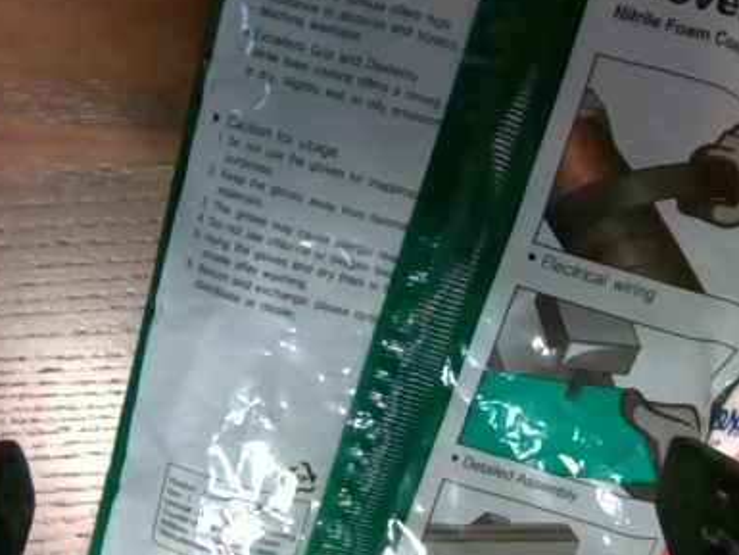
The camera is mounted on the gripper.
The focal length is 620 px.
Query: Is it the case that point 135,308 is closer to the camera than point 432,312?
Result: nope
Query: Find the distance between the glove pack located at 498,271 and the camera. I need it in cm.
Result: 13.0 cm
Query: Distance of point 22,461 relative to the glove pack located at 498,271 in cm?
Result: 9.2 cm
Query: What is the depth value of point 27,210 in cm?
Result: 15.0 cm
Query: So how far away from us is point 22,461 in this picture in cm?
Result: 9.2 cm
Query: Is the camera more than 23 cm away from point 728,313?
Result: nope
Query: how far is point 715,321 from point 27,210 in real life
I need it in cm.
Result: 16.0 cm
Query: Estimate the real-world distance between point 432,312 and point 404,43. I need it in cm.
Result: 5.5 cm
